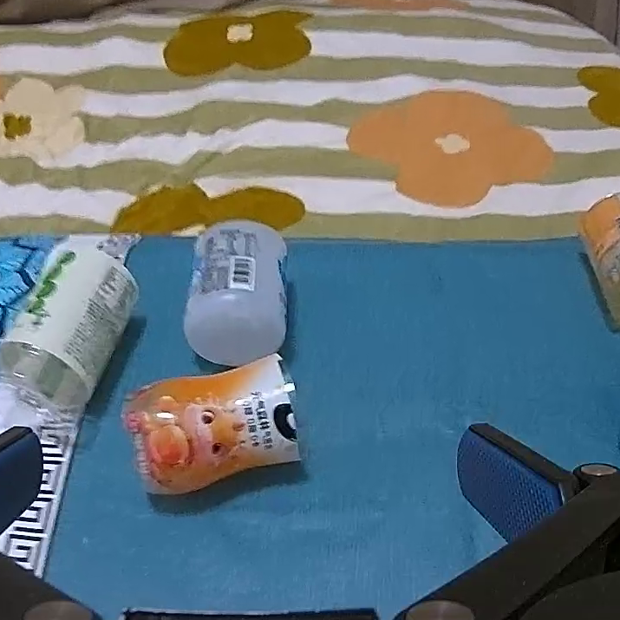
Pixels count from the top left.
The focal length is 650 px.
**The orange cup located at (215,434) won't move. To reach it, does the green-labelled cup located at (69,325) go up or down in the image?
Options: up | down**
down

**Which direction, right or left, gets the green-labelled cup located at (69,325) over to the orange cup located at (215,434)?
Options: left | right**
right

**in the photo, does the orange cup located at (215,434) have to go down or up to get to the grey cup located at (238,303)?
Options: up | down**
up

